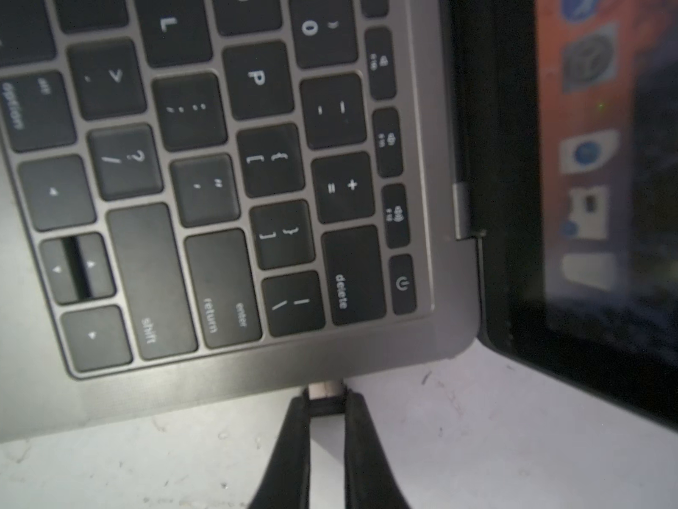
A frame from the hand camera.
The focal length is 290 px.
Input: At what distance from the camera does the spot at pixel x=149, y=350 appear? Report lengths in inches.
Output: Roughly 3.2 in.
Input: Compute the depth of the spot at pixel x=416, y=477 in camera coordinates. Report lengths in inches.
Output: Looks like 4.3 in.
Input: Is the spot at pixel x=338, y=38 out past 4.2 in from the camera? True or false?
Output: false
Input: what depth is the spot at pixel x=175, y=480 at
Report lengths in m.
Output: Approximately 0.098 m.
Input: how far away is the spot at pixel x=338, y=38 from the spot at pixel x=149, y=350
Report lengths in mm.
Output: Approximately 97 mm.
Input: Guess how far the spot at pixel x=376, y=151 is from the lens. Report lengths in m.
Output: The depth is 0.080 m.
